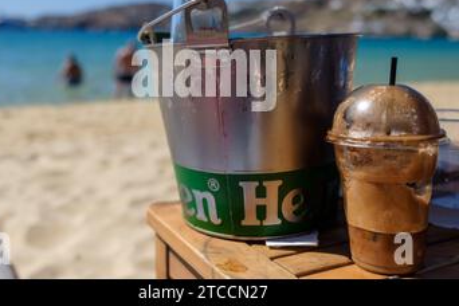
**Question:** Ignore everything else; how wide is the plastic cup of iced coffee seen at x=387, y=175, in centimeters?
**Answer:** I'd put it at 8 cm.

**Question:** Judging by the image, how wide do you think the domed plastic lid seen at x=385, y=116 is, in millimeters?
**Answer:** Looks like 84 mm.

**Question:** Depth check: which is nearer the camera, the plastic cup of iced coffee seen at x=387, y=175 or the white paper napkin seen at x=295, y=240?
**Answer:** The plastic cup of iced coffee is closest.

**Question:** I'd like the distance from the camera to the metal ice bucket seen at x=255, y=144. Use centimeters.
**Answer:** Maybe 64 cm.

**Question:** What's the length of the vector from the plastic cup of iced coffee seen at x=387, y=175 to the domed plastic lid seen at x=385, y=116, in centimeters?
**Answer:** Around 5 cm, point to point.

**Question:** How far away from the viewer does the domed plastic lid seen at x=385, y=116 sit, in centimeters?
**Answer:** Maybe 57 cm.

